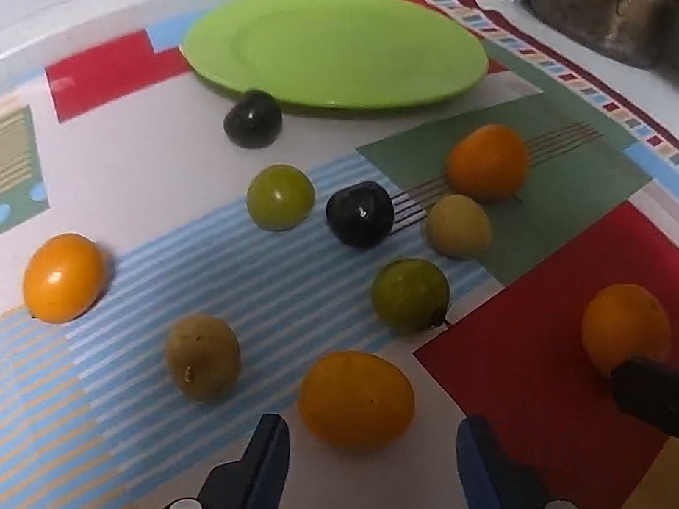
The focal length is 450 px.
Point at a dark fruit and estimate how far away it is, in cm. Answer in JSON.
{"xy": [359, 215], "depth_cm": 17.7}
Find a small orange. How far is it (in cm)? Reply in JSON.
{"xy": [486, 169], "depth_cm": 19.3}
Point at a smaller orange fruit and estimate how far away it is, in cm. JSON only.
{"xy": [65, 275], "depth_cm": 13.7}
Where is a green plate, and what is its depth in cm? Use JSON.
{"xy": [310, 46], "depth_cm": 28.5}
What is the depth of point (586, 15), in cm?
37.8
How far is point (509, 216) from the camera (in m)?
0.215
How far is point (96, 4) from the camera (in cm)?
23.6
